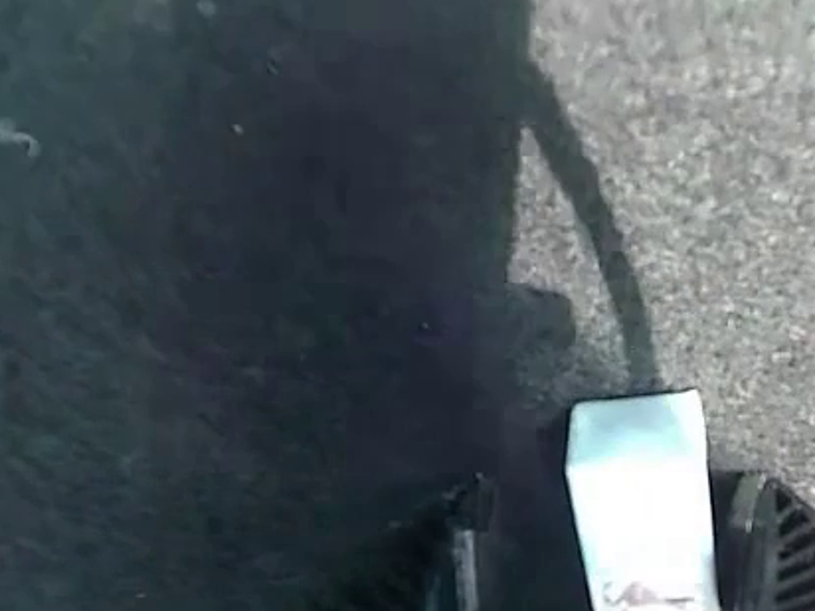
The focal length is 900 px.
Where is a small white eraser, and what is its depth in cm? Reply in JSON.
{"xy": [639, 487], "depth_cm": 12.0}
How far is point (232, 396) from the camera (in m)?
0.131
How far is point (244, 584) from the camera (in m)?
0.146
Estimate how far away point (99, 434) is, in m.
0.134
